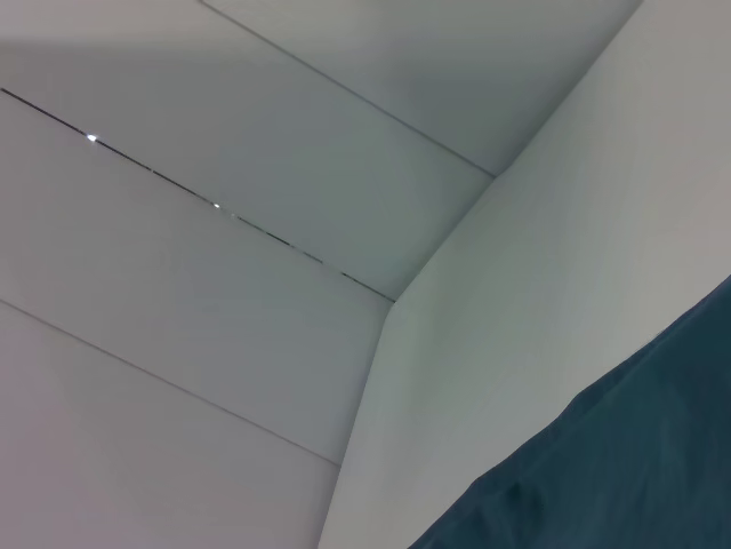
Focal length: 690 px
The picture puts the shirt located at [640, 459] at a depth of 0.44m.
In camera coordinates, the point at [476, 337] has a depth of 0.86m.
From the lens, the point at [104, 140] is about 1.36m away.
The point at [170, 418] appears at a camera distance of 1.12m.
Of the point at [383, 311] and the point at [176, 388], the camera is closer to the point at [176, 388].
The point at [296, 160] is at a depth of 1.29m.
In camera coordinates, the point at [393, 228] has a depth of 1.34m.
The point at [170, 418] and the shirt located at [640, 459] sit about 0.85m from each other.
